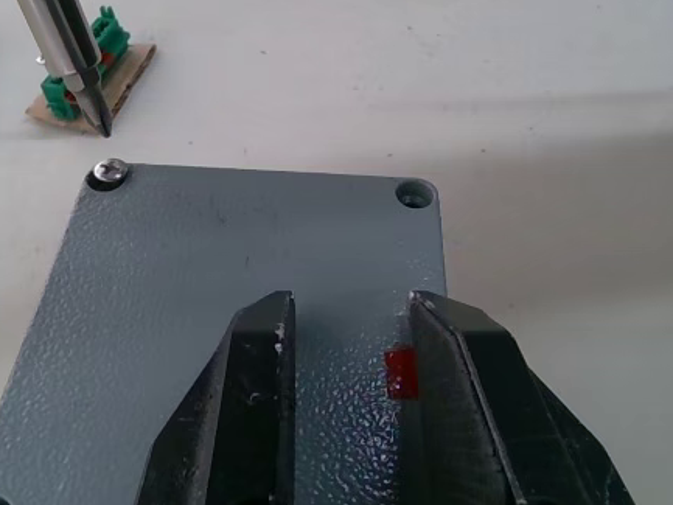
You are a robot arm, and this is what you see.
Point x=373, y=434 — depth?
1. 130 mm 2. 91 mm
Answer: 2. 91 mm
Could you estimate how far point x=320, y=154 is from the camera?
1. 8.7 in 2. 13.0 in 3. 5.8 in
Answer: 1. 8.7 in
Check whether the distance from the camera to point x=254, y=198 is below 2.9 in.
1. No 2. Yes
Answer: 1. No
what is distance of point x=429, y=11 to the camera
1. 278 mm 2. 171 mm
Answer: 1. 278 mm
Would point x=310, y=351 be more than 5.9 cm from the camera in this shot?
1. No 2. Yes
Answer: 2. Yes
